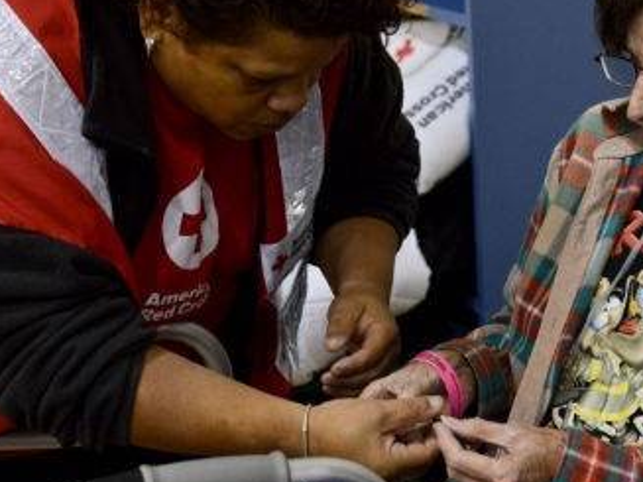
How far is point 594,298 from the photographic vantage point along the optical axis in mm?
1729

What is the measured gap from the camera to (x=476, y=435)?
1.55m

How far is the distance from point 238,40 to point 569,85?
56.2 inches

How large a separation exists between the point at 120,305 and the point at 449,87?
1.67 m

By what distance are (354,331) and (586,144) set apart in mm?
329

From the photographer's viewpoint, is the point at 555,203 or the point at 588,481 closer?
the point at 588,481

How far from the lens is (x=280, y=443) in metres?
1.51

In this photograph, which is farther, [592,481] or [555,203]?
[555,203]

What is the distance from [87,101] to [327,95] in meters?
0.36

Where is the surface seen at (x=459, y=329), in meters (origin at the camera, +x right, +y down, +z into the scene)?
(0.26, 0.17, 3.18)

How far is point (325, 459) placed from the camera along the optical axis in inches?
53.4

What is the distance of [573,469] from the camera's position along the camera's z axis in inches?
59.5

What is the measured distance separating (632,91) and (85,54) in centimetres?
55

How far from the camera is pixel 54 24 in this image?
1.55 meters

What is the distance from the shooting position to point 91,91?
1.52 meters

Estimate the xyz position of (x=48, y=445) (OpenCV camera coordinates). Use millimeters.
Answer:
(-254, 191, 1561)

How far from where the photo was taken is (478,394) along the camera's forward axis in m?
1.81

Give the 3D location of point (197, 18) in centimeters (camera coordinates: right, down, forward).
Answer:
(-11, -20, 149)

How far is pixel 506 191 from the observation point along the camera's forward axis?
3.00 metres

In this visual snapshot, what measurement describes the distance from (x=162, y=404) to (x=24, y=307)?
15cm
